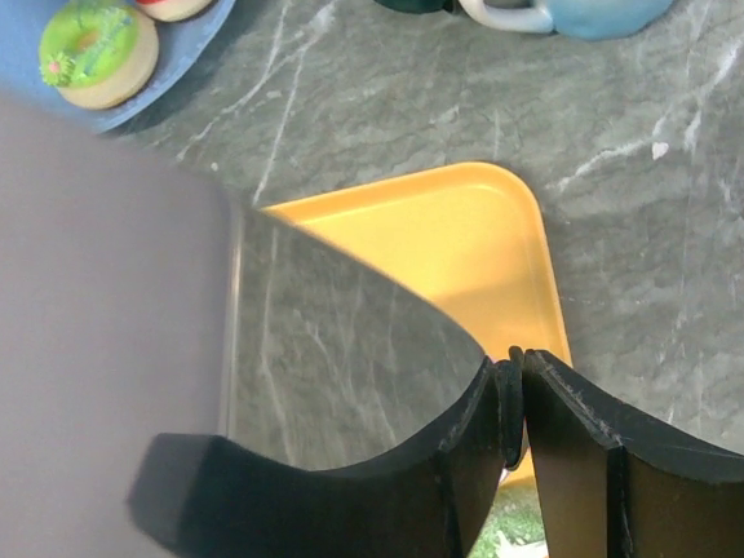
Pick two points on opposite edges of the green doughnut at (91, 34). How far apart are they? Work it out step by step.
True size ≈ 5.7 cm
Opposite edges: (41, 40), (136, 40)
Size in the image = 136 − 41 = 95 px
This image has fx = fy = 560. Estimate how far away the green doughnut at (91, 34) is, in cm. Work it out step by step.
Depth = focal length × true size / size in the image = 560 × 5.7 / 95 = 33.6 cm
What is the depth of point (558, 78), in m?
0.293
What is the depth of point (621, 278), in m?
0.264
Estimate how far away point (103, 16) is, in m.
0.320
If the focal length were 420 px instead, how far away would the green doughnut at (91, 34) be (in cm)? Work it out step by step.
Depth = focal length × true size / size in the image = 420 × 5.7 / 95 = 25.2 cm
